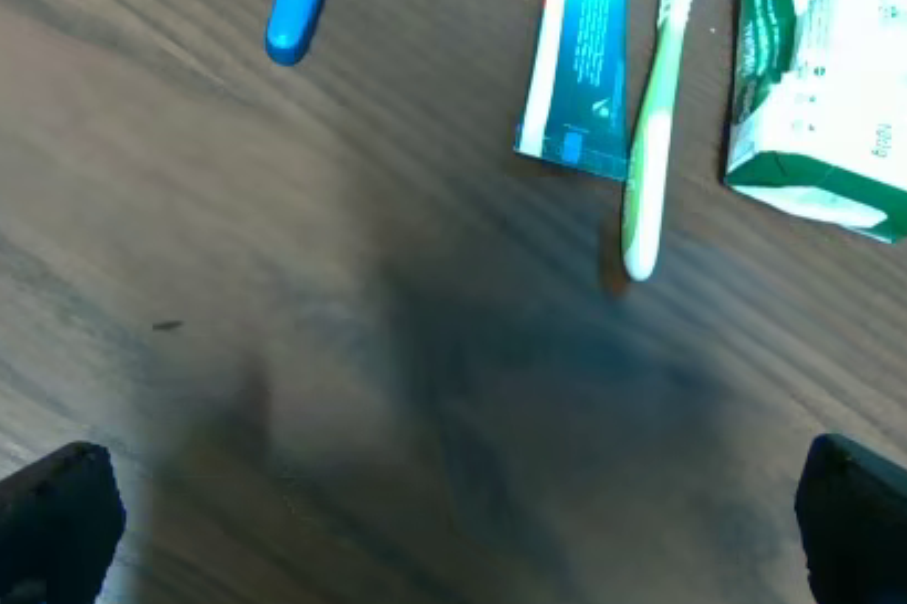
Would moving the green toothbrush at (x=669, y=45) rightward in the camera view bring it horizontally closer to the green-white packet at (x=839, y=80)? Yes.
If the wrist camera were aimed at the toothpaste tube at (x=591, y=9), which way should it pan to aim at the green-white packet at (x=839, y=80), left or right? Right.
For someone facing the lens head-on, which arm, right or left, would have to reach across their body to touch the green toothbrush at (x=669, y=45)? Right.
